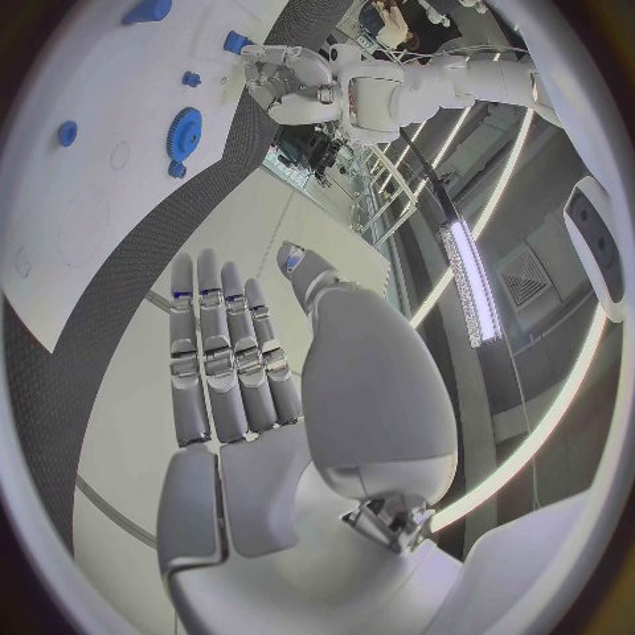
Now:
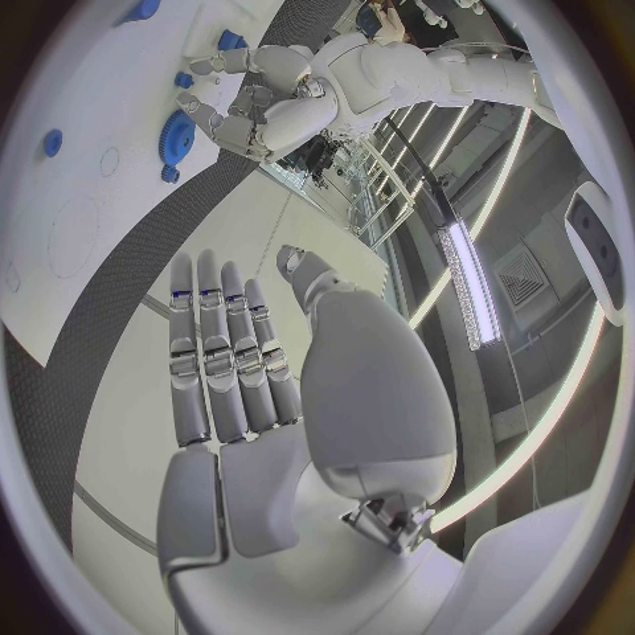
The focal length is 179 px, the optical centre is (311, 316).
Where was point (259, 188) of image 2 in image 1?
[262, 186]
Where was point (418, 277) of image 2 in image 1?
[421, 275]
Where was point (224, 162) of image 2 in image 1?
[228, 158]
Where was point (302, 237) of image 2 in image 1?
[304, 235]
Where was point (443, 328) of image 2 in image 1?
[445, 327]
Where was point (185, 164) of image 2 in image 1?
[192, 160]
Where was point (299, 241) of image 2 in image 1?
[302, 239]
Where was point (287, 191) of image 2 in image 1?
[290, 188]
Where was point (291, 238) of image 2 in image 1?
[294, 236]
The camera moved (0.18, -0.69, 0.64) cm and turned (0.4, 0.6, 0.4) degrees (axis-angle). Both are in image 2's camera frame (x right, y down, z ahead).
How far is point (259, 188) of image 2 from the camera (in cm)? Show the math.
In image 1: (262, 186)
Lens distortion: too large to triangulate
Depth by eye ≈ 100.1 cm
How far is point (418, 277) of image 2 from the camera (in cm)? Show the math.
In image 1: (421, 275)
Lens distortion: too large to triangulate
Depth by eye ≈ 215.2 cm
